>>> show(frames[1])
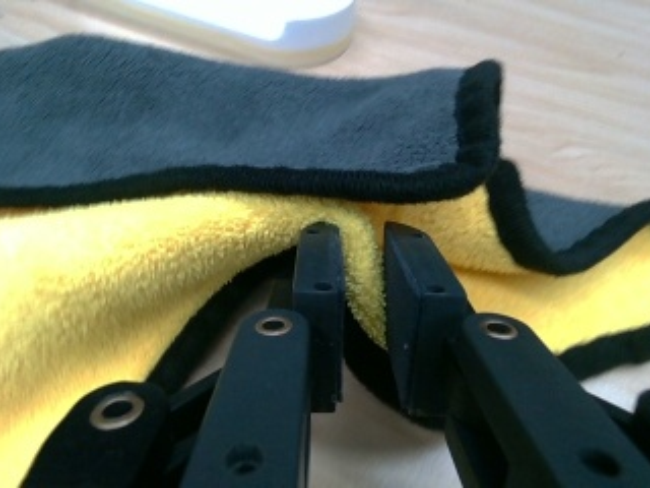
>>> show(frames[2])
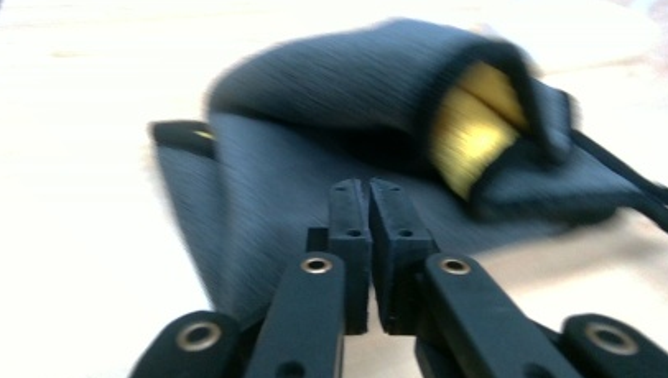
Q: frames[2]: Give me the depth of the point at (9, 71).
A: It's 21.3 centimeters away.
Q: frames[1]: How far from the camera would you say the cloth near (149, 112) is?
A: 17.2 centimeters or so.
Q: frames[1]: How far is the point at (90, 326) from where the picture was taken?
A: That's 10.6 centimeters.
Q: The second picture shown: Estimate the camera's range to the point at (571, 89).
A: The depth is 27.8 centimeters.
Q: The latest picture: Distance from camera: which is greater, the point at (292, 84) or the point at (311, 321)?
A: That's the point at (292, 84).
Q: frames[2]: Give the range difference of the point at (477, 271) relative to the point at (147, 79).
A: -15.5 centimeters, approximately.
